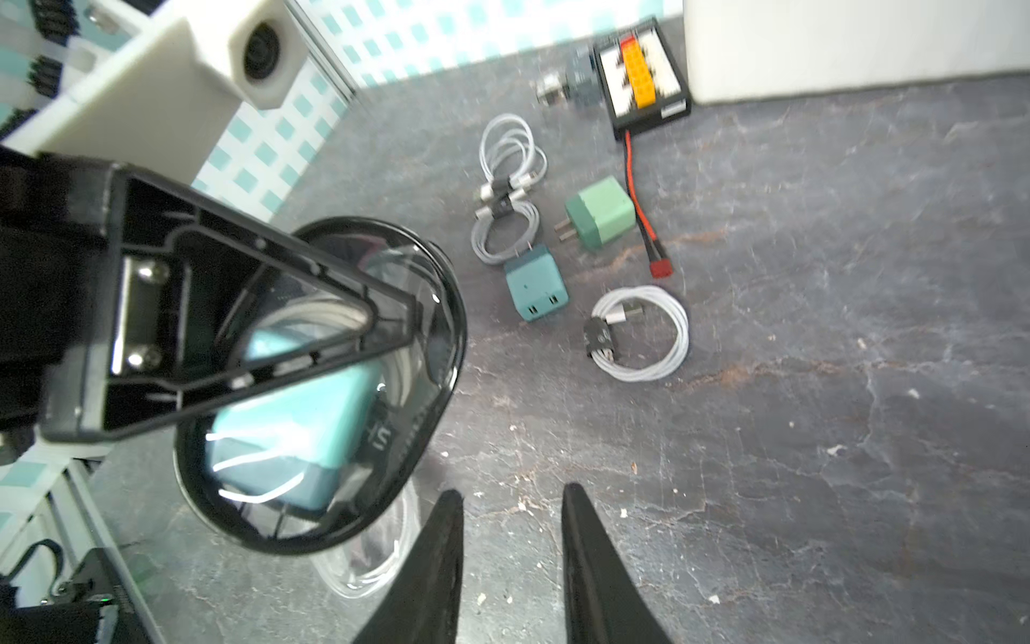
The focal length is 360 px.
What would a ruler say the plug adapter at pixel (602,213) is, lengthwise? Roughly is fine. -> 0.07 m.
